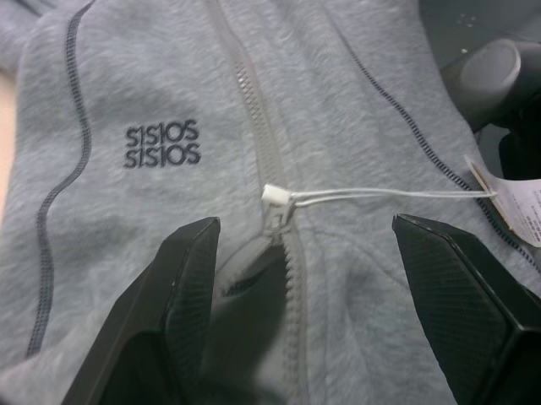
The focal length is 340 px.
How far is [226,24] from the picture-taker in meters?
0.166

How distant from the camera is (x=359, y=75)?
6.59 inches

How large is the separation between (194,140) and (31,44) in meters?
0.085

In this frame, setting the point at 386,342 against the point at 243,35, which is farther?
the point at 243,35

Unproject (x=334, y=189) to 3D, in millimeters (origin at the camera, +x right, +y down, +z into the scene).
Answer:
(26, -6, 134)

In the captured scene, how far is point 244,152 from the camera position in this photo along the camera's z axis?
0.142 m

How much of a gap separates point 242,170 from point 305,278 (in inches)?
2.09

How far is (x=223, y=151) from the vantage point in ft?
0.466

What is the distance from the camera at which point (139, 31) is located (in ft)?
0.518

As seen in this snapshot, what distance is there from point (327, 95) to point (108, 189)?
105 mm

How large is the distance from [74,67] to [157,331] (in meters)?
0.136

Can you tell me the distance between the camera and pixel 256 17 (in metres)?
0.170

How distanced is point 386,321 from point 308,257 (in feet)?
0.119

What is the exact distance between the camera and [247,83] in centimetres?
15.4

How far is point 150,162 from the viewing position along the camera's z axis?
0.140 meters

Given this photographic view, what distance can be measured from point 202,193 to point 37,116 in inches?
3.21

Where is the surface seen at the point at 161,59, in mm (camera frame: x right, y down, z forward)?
(-51, -68, 155)

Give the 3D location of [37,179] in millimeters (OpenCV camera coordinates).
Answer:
(-95, -10, 134)

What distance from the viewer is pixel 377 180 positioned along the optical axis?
14.3 cm
